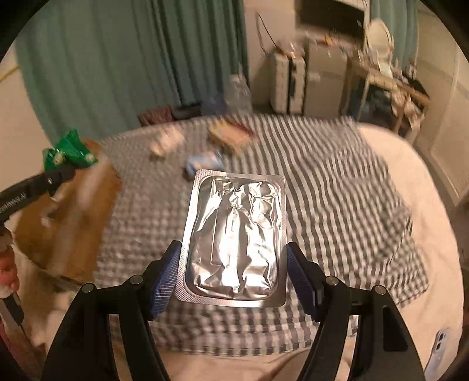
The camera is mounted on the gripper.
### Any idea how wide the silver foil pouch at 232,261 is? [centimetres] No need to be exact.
7 cm

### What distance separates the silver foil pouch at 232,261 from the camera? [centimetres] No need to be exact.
10 cm

